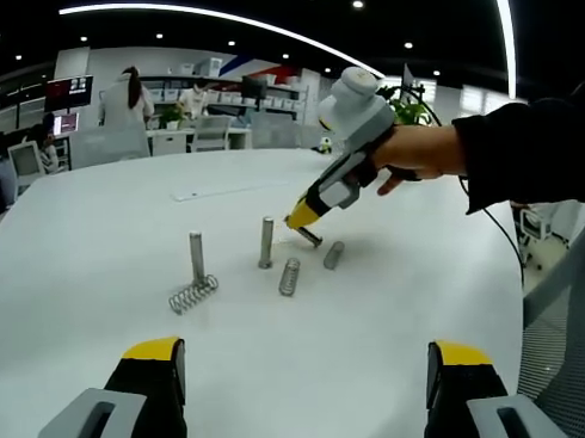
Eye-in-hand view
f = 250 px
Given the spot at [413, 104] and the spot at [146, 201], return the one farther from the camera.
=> spot at [413, 104]
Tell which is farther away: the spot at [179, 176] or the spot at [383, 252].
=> spot at [179, 176]
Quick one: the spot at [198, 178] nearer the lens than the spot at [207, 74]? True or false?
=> True
